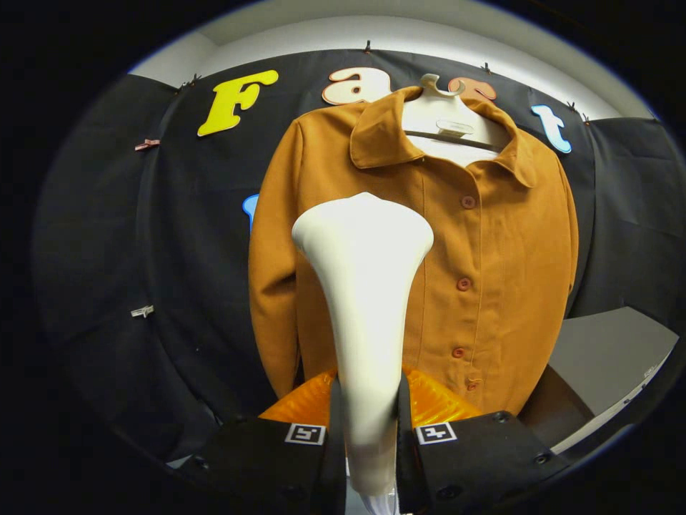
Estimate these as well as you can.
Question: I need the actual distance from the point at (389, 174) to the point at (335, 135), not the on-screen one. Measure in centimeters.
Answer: 8.7

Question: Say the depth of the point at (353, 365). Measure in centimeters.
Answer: 10.8

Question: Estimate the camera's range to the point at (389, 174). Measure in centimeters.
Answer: 22.5

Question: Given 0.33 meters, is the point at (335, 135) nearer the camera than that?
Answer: Yes

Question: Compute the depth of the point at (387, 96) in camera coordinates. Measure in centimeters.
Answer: 21.4

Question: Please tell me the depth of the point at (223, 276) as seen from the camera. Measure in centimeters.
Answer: 64.0

